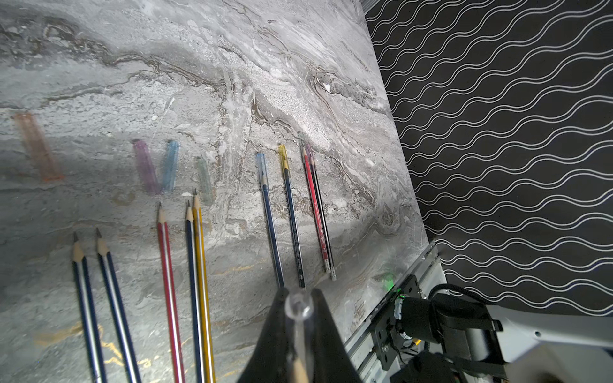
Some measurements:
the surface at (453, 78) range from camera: 541 mm.
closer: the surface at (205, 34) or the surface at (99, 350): The surface at (99, 350).
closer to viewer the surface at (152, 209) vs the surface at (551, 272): The surface at (152, 209).
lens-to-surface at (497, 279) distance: 519 mm.
